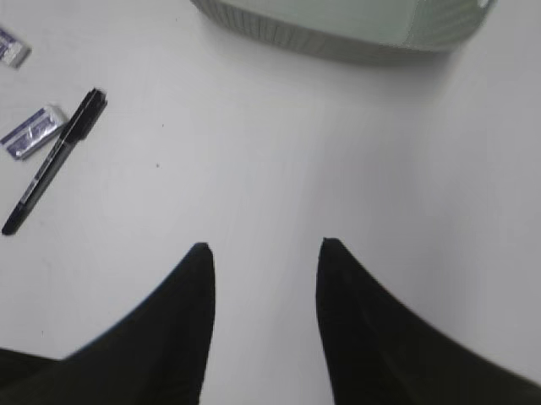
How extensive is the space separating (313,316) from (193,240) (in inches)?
4.79

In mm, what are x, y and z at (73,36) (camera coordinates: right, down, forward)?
(-155, -117, 323)

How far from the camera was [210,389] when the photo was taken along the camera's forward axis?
358mm

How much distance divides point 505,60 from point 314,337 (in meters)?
0.28

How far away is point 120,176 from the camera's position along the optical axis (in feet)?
1.10

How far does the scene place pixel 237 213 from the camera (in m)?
0.34

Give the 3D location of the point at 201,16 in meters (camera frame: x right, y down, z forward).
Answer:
(-0.056, -0.135, 0.328)

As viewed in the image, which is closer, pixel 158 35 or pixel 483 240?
pixel 158 35

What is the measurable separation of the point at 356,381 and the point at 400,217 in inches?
11.35

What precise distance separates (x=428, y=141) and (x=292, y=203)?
0.412 ft

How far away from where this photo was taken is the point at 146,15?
32.5 cm

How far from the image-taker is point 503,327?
37.0 centimetres

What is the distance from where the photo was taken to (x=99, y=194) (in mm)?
336

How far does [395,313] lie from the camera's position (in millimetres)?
82

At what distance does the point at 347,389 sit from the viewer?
3.52 inches

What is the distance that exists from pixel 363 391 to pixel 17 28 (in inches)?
14.17

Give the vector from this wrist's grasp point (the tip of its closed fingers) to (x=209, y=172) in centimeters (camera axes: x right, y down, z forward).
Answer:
(-5.1, -3.8, 21.9)

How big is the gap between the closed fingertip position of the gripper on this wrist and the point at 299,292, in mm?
243

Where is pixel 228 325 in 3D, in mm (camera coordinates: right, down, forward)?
(-38, 117, 353)

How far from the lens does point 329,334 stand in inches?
4.18

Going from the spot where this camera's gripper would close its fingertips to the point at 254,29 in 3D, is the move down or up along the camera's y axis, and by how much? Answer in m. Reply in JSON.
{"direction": "up", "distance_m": 0.136}

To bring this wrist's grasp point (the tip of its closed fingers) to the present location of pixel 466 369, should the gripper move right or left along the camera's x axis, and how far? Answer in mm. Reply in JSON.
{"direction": "right", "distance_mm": 30}

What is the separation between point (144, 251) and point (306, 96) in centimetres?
18.4
